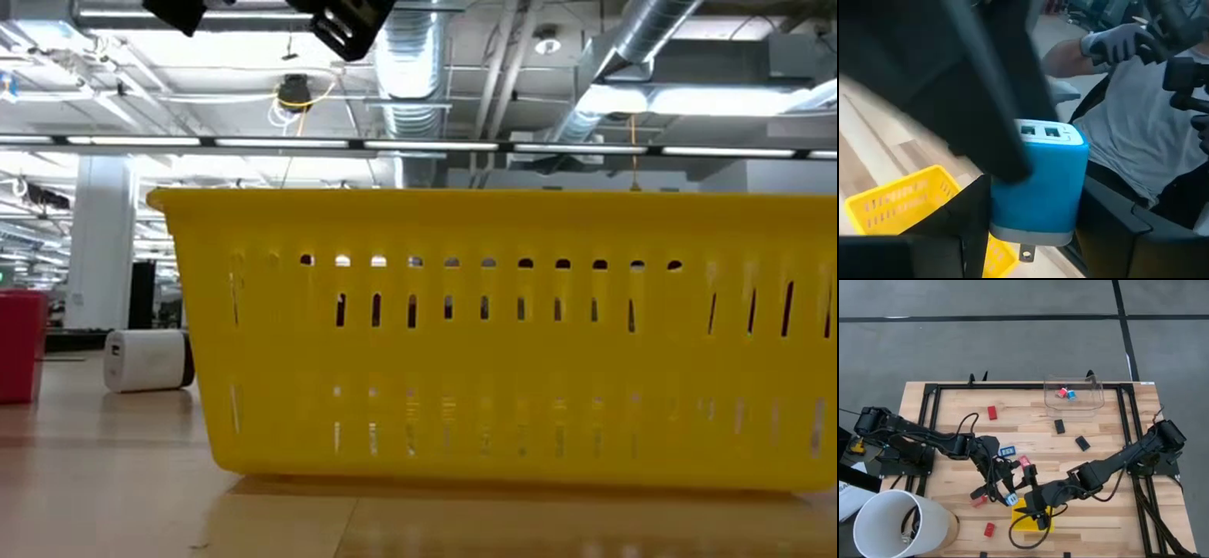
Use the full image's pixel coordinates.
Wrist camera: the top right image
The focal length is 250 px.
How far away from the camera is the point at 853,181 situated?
0.314m

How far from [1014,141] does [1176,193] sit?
0.768 m

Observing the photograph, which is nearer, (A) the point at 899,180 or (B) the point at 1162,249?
(B) the point at 1162,249

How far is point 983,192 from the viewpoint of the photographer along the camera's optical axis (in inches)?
3.32

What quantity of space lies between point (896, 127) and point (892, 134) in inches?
0.79

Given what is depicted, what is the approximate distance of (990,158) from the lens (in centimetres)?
7.1

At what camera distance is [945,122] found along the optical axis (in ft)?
0.218

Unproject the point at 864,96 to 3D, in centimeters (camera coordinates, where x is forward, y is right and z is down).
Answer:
(44.8, -30.0, -8.0)

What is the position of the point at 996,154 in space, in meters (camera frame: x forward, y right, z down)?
(0.070, -0.008, 0.004)

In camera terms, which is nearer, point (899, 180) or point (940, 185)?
point (899, 180)

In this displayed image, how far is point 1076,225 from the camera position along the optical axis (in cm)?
9.2

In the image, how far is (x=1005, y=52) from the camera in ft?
0.415

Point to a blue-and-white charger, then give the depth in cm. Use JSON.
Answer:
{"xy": [1039, 181], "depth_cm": 8.2}

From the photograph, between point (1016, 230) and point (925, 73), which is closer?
point (925, 73)

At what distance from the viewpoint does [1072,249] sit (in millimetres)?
361

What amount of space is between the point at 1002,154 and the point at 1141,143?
2.216ft

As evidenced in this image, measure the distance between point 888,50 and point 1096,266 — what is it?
0.283 ft

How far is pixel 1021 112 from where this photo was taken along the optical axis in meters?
0.127
